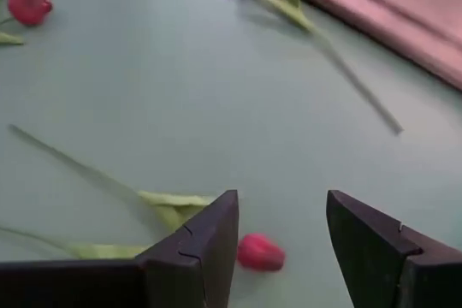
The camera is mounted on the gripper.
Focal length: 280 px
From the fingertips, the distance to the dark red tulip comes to 16.2 centimetres.
